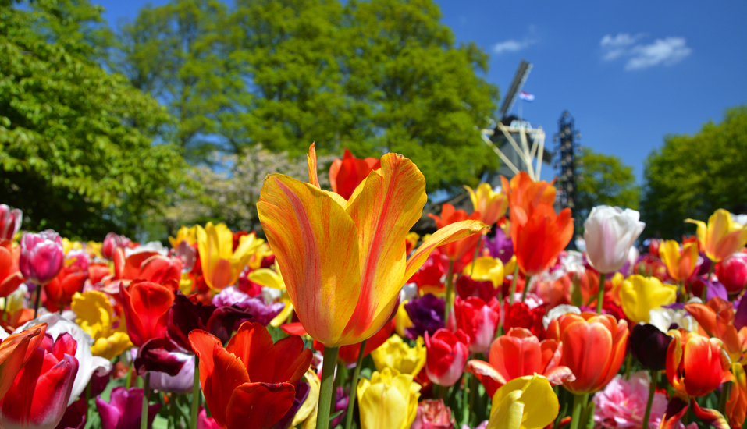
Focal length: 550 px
[request] For this image, determine the depth of the red tulip at (520, 360).
[reply] 344 mm
[request] Report the point-to-point distance between the red tulip at (520, 360) and the yellow tulip at (223, 254).
[reply] 275 mm
[request] How far away from the viewer does the tulip petal at (313, 253) sit?
[reply] 242 mm
[request] Order the orange tulip at (349, 246) and the yellow tulip at (223, 254) by distance to the camera: which is closest?
[reply] The orange tulip
[request] which of point (477, 320) and point (186, 311) does the camera see from farther away
[reply] Point (477, 320)
[request] Next, the distance between the orange tulip at (349, 246) and the tulip petal at (313, 253).
[reply] 17 mm
[request] Looking at this photo, is point (344, 175) or point (94, 311) farther from where the picture was taken?
[reply] Point (94, 311)
